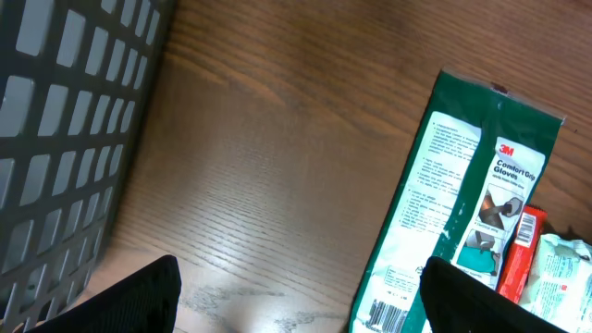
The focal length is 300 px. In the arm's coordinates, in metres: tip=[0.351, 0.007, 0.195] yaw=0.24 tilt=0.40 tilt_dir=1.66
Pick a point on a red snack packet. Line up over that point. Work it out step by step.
Red snack packet: pixel (519, 262)
Where the gripper would land: (284, 187)
Error right in the picture ≈ 0.238 m
Error up in the picture ≈ -0.076 m
Picture right, in the arm's axes = (cos(yaw), sin(yaw)) = (cos(0.24), sin(0.24)) = (0.971, 0.238)
Picture up, in the arm's axes = (-sin(yaw), cos(yaw)) = (-0.238, 0.971)
Move = error right × picture right + error up × picture up = 0.238 × (0.971, 0.238) + (-0.076) × (-0.238, 0.971) = (0.249, -0.017) m
Goal = tip + move = (0.351, 0.007) + (0.249, -0.017) = (0.600, -0.010) m
Length of the move = √(0.249² + (-0.017)²) = 0.250 m
Lined up before moving (within 0.02 m)? 0.250 ≥ 0.02, so no
